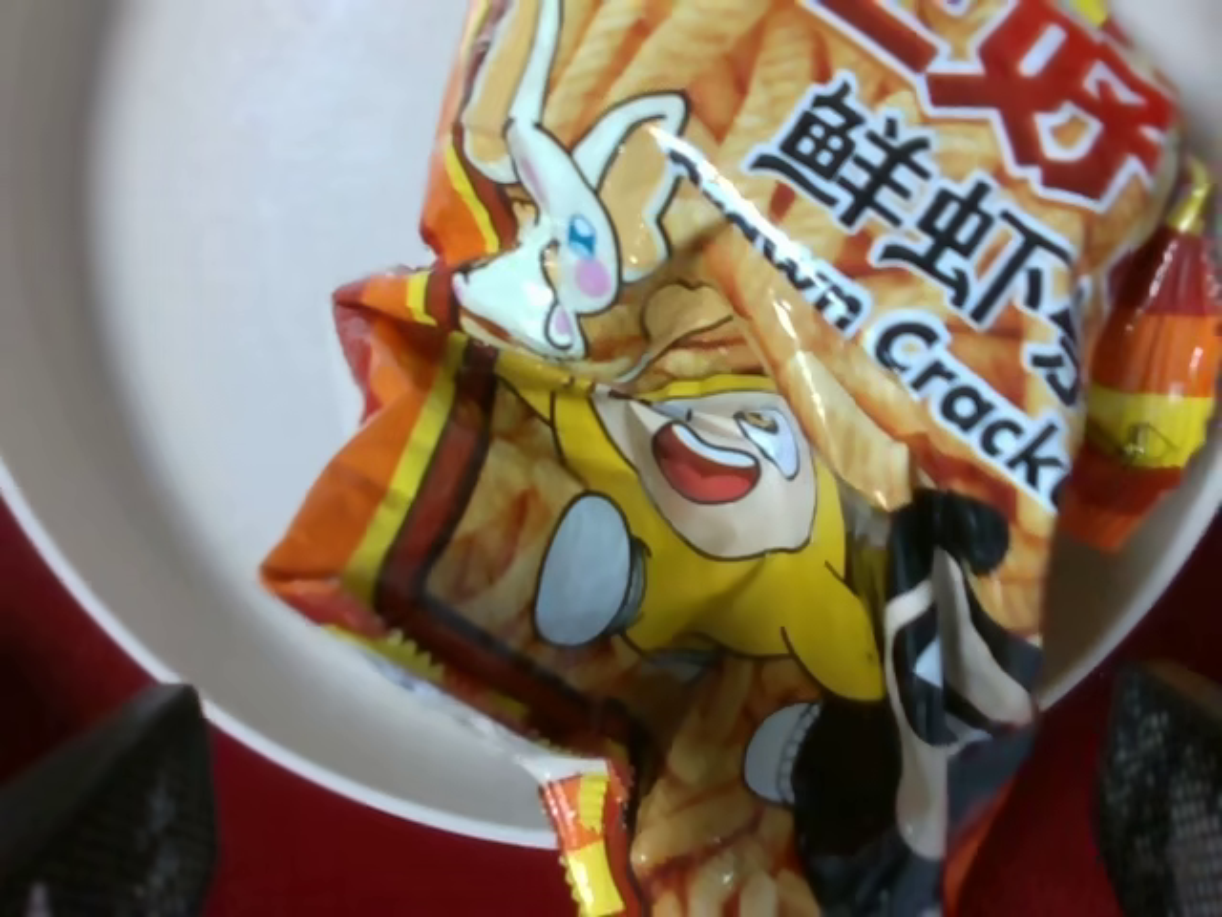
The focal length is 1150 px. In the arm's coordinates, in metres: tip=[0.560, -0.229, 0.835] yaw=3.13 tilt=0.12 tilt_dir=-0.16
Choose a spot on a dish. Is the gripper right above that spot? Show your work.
Dish: pixel (231, 287)
Where the gripper would land: (683, 532)
Gap right in the picture: about -0.085 m
Gap up in the picture: about 0.026 m
Picture right, in the arm's axes = (cos(yaw), sin(yaw)) = (cos(3.13), sin(3.13)) = (-1.000, 0.012)
Picture up, in the arm's axes = (-sin(yaw), cos(yaw)) = (-0.012, -1.000)
Move = gap right * picture right + gap up * picture up = -0.085 * (-1.000, 0.012) + 0.026 * (-0.012, -1.000) = (0.085, -0.027) m
Goal = tip + move = (0.560, -0.229) + (0.085, -0.027) = (0.645, -0.256) m
Distance to move = sqrt(0.085^2 + (-0.027)^2) = 0.089 m
Lined up (within 0.02 m)? 0.089 >= 0.02, so no
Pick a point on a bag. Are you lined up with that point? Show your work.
Bag: pixel (764, 480)
Where the gripper would land: (683, 532)
Gap right in the picture: about 0.012 m
Gap up in the picture: about 0.004 m
Picture right, in the arm's axes = (cos(yaw), sin(yaw)) = (cos(3.13), sin(3.13)) = (-1.000, 0.012)
Picture up, in the arm's axes = (-sin(yaw), cos(yaw)) = (-0.012, -1.000)
Move = gap right * picture right + gap up * picture up = 0.012 * (-1.000, 0.012) + 0.004 * (-0.012, -1.000) = (-0.012, -0.004) m
Goal = tip + move = (0.560, -0.229) + (-0.012, -0.004) = (0.548, -0.233) m
Distance to move = sqrt((-0.012)^2 + (-0.004)^2) = 0.013 m
Lined up (within 0.02 m)? 0.013 < 0.02, so yes
